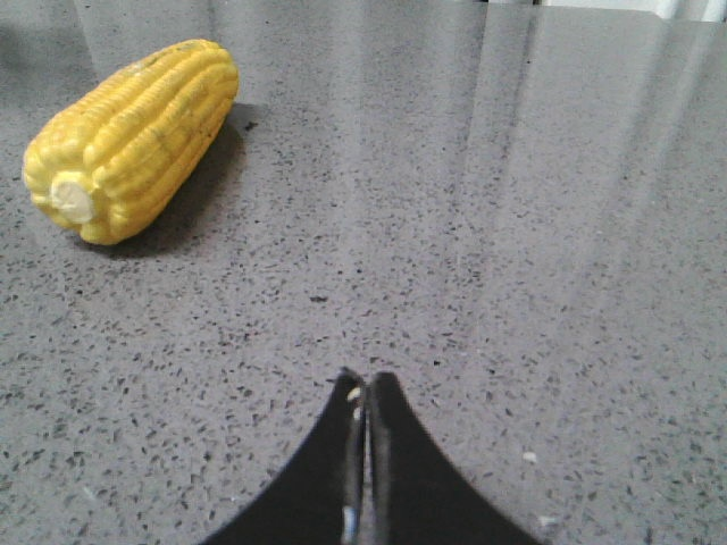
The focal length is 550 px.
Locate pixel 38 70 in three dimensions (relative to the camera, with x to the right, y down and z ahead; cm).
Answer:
(-22.2, -12.8, 37.7)

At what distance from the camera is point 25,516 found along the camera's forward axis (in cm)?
13.6

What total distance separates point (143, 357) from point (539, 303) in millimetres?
139

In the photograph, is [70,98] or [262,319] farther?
[70,98]

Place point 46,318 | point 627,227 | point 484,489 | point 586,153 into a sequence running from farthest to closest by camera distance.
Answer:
point 586,153
point 627,227
point 46,318
point 484,489

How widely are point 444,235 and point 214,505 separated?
144mm

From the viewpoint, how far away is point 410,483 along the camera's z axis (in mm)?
76

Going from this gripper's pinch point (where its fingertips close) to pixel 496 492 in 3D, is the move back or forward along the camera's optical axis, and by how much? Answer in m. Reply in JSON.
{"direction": "forward", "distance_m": 0.030}

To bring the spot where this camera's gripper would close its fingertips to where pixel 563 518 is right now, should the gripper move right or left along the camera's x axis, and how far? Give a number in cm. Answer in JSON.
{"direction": "right", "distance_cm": 4.9}

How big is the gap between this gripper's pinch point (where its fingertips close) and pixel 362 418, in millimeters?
23

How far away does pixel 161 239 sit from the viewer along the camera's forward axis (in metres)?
0.23

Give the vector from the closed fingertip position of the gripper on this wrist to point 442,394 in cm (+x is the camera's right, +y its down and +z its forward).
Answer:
(2.2, 0.9, 5.5)

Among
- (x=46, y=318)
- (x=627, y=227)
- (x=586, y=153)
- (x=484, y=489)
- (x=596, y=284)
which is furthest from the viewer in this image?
(x=586, y=153)

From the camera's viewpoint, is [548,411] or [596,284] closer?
[548,411]

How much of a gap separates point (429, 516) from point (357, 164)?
0.24 m

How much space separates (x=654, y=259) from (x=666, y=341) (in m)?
0.05

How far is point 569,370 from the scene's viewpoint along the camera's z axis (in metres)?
0.18

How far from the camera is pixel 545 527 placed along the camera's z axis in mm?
140

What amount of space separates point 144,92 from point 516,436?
7.58 inches

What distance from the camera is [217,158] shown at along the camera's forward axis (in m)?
0.29

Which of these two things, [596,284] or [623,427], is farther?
[596,284]

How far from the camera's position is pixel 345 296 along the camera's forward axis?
206mm

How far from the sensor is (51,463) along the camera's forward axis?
148 millimetres

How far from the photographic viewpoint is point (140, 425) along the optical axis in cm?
15.8

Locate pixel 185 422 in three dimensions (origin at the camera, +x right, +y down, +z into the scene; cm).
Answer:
(-5.2, 4.6, 16.0)

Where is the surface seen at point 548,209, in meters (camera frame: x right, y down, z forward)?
(0.085, -0.024, 0.263)
